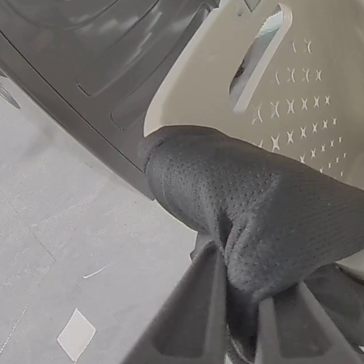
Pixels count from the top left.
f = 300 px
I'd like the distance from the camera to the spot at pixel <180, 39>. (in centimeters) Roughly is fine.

49 cm.

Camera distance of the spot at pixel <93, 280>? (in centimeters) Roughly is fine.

59 cm.

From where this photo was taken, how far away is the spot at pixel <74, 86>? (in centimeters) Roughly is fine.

39 cm.

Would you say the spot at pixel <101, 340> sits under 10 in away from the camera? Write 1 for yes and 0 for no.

0

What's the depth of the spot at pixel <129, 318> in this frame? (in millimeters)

510 mm.

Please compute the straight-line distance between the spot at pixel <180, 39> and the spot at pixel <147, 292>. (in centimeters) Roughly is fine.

44 cm.

